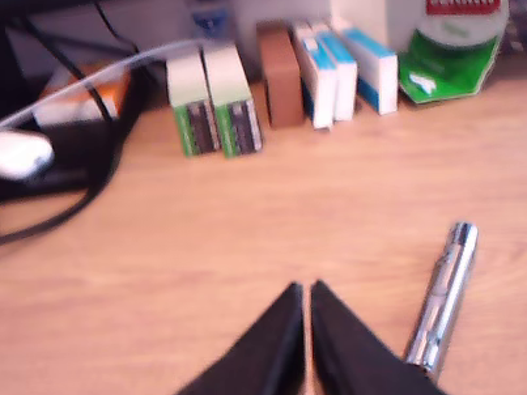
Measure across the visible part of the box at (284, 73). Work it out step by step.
Actual size ≈ 3.1 cm
Opposite edges: (262, 76), (300, 71)
Size in the image = √((300 − 262)² + (76 − 71)²) = 38 px
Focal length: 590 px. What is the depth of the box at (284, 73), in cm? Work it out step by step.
Distance = focal length × actual size / size in the image = 590 × 3.1 / 38 = 48.1 cm
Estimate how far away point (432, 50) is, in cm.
58.0
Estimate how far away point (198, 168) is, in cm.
47.1
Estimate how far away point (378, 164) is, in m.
0.44
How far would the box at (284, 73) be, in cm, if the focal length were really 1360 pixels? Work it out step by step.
Distance = focal length × actual size / size in the image = 1360 × 3.1 / 38 = 110.9 cm
